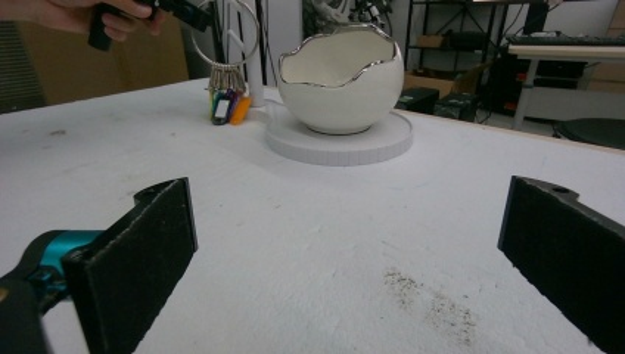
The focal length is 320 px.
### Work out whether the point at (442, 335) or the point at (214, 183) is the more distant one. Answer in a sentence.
The point at (214, 183), it's more distant.

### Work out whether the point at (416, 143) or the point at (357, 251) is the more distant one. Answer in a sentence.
The point at (416, 143), it's more distant.

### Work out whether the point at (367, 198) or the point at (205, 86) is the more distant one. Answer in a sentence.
The point at (205, 86), it's more distant.

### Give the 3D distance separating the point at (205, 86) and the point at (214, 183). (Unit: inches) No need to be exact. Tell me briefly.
Roughly 17 inches.

